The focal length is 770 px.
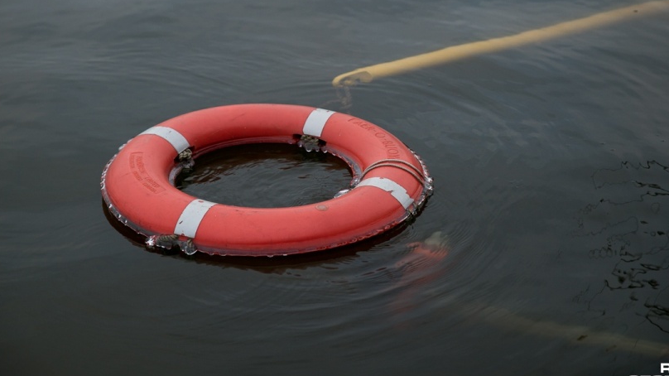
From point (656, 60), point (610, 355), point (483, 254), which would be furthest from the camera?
point (656, 60)

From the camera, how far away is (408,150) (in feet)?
15.4

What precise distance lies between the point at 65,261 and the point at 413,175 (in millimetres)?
1961

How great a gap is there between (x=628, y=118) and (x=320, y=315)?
9.84ft

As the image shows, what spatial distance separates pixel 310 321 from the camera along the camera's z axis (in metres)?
3.59

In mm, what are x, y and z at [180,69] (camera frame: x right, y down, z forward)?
(-1206, -928, 5958)

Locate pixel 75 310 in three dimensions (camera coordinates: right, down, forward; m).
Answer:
(-1.23, 0.58, 3.63)

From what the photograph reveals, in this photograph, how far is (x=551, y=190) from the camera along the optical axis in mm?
4634

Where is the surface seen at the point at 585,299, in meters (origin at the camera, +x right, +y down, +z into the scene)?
(1.24, 0.55, 3.80)

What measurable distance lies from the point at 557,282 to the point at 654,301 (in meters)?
0.46

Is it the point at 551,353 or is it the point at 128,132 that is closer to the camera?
the point at 551,353

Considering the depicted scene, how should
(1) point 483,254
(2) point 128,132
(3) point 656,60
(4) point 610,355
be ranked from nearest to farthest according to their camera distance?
(4) point 610,355 → (1) point 483,254 → (2) point 128,132 → (3) point 656,60

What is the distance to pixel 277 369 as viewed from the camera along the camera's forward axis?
333 cm

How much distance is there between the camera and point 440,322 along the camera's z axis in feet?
11.9

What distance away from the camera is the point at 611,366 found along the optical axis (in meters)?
3.40

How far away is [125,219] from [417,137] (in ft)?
6.64

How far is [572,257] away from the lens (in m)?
4.09

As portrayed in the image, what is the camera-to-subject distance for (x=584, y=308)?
3.73 m

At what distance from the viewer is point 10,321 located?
3.56 meters

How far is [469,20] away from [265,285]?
3.96m

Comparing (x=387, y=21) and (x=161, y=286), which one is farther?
(x=387, y=21)

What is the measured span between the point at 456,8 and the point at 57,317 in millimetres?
4835

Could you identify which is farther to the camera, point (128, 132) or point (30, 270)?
point (128, 132)
